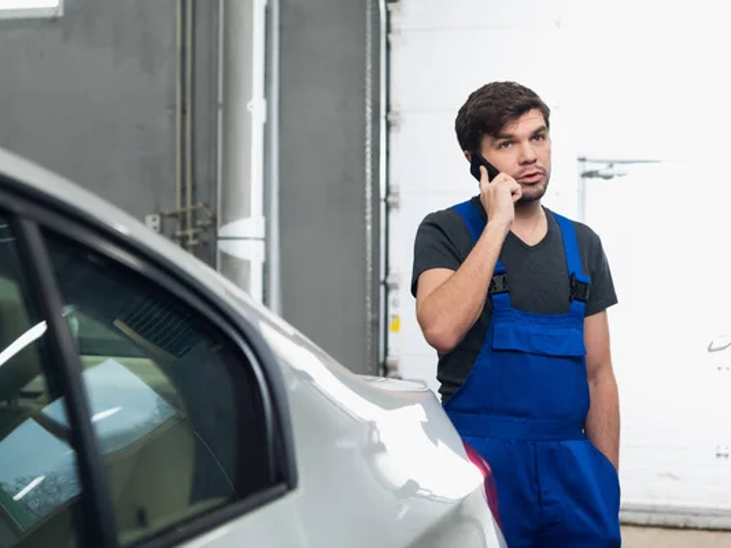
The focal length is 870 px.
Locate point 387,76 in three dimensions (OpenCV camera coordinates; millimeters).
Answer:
(132, -1191, 5254)

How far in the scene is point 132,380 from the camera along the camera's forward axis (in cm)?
98

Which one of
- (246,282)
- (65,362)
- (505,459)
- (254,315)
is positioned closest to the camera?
(65,362)

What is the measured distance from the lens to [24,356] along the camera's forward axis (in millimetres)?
881

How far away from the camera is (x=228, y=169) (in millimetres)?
5041

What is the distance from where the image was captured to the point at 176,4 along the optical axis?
18.4 feet

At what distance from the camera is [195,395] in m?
1.04

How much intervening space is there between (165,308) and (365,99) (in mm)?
4459

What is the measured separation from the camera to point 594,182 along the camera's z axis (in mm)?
5098

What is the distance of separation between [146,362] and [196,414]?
0.09m

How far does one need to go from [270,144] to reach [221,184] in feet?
1.47

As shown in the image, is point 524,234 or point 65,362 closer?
point 65,362

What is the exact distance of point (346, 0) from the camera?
5.41 m

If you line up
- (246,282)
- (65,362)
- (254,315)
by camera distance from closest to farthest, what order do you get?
(65,362)
(254,315)
(246,282)

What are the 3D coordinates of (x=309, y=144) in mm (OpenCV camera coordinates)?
(-348, -802, 5411)

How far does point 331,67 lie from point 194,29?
951mm

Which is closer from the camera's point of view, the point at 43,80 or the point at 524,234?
the point at 524,234

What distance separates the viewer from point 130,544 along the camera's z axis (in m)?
0.88

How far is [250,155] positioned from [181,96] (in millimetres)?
907

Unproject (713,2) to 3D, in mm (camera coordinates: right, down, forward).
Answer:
(2000, -1563, 5015)

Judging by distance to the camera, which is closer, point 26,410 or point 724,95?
point 26,410

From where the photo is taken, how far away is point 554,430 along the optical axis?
6.56 feet

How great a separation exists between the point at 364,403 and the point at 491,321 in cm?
85
